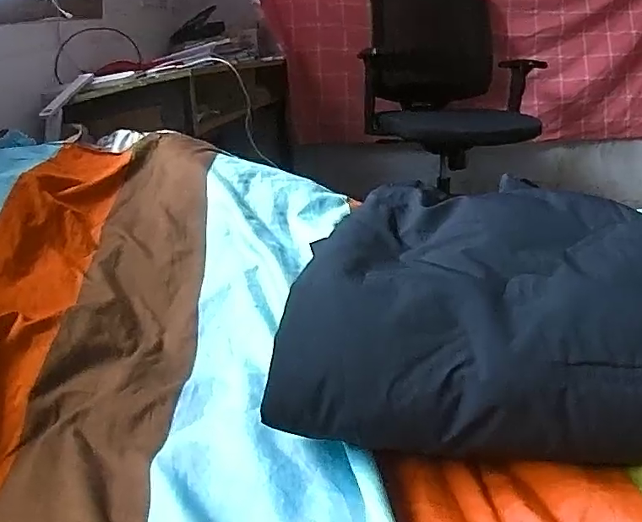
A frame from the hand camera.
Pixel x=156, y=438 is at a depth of 372 mm.
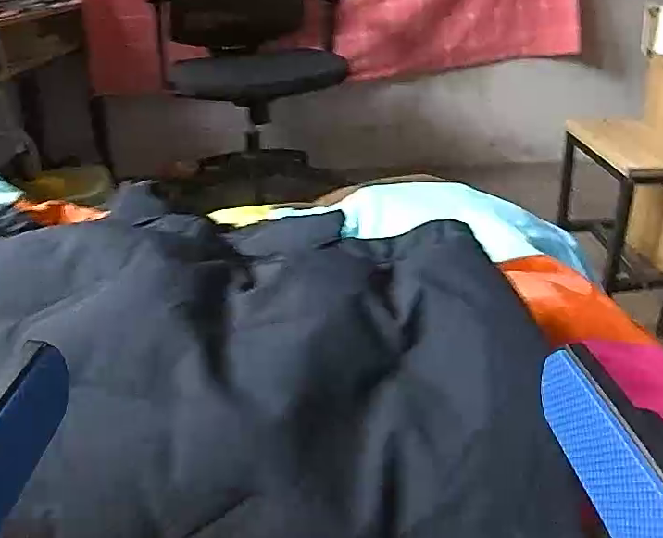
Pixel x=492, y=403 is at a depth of 289 mm.
